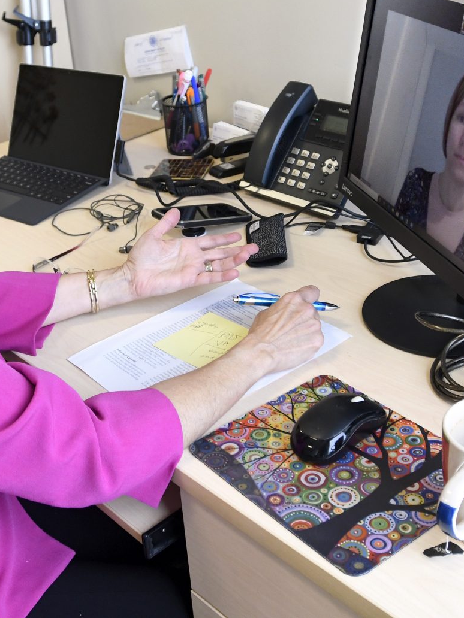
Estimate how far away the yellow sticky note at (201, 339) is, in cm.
108.5
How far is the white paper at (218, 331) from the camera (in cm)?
107.8
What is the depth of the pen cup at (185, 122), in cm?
175.1
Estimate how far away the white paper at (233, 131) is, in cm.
174.8
